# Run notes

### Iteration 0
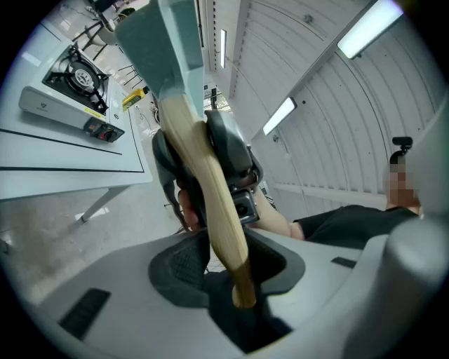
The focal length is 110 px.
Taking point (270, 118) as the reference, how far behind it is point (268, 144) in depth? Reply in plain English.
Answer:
The range offset of point (268, 144) beyond point (270, 118) is 0.73 m.

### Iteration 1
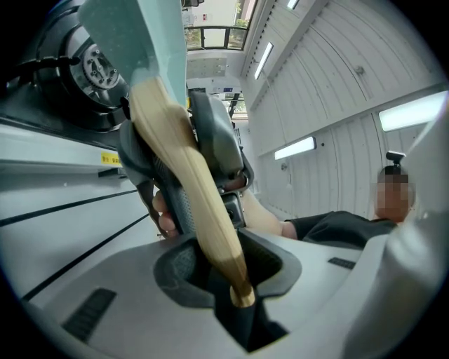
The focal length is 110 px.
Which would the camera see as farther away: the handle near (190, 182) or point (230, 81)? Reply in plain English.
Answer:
Depth comparison of the handle near (190, 182) and point (230, 81): the farther is point (230, 81).
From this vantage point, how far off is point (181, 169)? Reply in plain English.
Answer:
Point (181, 169) lies at roughly 0.05 m from the camera.
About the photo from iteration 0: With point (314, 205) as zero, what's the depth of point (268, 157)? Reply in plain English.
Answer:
Along the viewing axis, point (268, 157) lies beyond point (314, 205) by 0.92 m.
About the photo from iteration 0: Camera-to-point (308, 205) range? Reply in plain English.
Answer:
The estimated depth of point (308, 205) from the camera is 2.11 m.

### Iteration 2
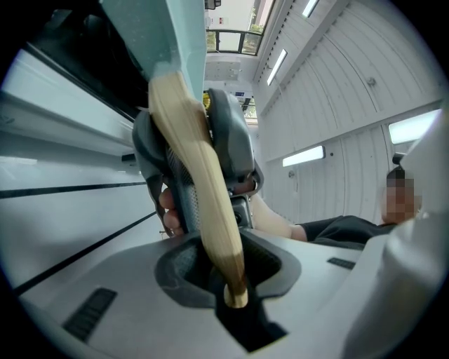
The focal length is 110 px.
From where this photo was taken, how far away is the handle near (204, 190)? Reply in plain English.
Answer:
The handle near (204, 190) lies at roughly 0.07 m from the camera.
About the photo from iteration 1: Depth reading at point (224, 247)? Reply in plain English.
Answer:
The camera depth at point (224, 247) is 0.06 m.
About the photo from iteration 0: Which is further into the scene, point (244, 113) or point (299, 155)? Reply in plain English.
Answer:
Comparing point (244, 113) with point (299, 155), the object at greater depth is point (244, 113).
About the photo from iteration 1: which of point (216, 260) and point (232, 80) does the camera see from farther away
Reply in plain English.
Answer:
Ranking point (216, 260) and point (232, 80) by depth, the farther comes out as point (232, 80).
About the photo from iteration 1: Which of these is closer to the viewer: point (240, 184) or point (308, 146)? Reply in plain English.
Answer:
The nearer to the camera, of point (240, 184) and point (308, 146), is point (240, 184).
